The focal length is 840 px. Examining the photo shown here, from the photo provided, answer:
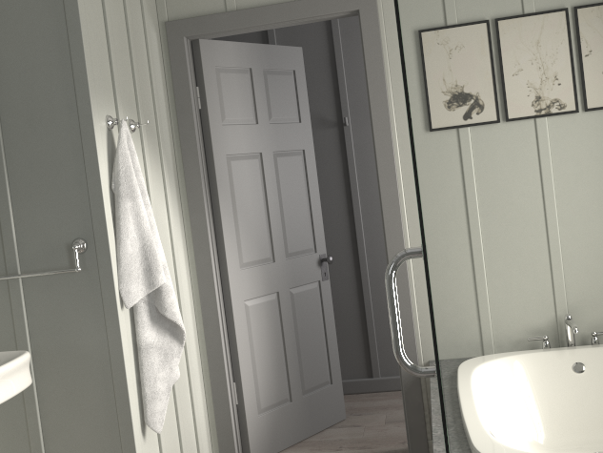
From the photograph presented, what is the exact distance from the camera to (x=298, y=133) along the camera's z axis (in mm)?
4601

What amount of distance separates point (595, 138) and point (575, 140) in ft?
0.08

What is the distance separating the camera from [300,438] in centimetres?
445

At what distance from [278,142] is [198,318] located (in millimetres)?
1038

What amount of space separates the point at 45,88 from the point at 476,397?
241 centimetres

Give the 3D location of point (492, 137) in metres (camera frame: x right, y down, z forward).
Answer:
(0.23, -0.11, 1.04)

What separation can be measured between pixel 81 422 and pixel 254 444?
1.25 meters

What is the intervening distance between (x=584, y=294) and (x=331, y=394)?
3754mm

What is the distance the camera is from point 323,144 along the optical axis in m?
5.26

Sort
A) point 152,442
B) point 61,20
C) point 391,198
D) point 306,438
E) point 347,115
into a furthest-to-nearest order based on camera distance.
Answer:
1. point 347,115
2. point 306,438
3. point 391,198
4. point 152,442
5. point 61,20

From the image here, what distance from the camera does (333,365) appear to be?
471 centimetres

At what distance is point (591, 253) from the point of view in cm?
103

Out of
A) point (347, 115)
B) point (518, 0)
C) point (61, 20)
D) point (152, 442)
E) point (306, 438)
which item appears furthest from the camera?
point (347, 115)

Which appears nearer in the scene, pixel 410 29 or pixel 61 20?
pixel 410 29

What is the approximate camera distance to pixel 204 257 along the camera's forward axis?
4044mm

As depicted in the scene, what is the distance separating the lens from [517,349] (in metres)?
1.05

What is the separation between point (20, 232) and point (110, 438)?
0.84 metres

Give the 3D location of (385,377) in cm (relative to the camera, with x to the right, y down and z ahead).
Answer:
(52, 94, 529)

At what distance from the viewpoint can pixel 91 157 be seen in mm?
3041

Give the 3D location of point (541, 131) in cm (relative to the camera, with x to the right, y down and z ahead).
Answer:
(29, -12, 103)

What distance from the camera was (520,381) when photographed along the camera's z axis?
1.05 meters

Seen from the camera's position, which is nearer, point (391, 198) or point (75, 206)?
point (75, 206)

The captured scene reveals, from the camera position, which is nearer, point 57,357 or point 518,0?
point 518,0
